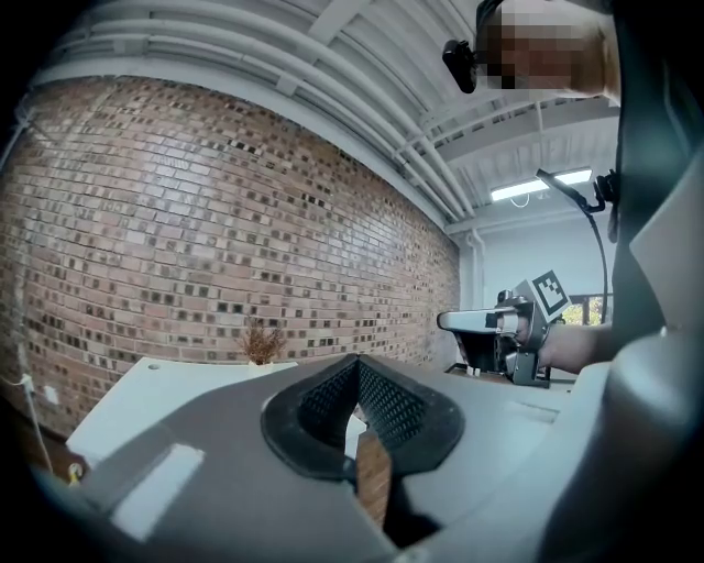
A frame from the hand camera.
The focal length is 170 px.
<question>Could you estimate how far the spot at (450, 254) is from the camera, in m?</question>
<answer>2.600 metres</answer>
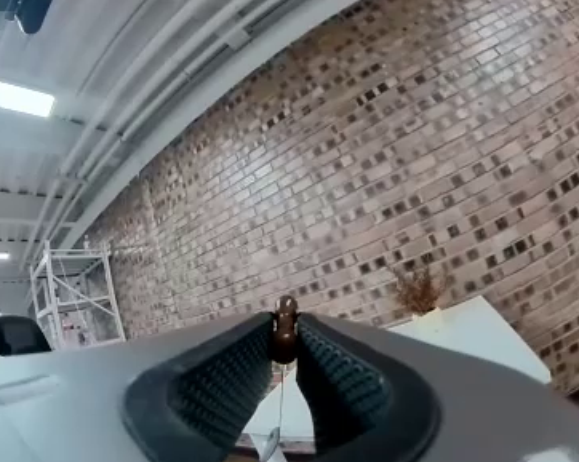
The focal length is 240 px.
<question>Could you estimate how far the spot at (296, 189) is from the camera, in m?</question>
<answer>1.209 metres</answer>
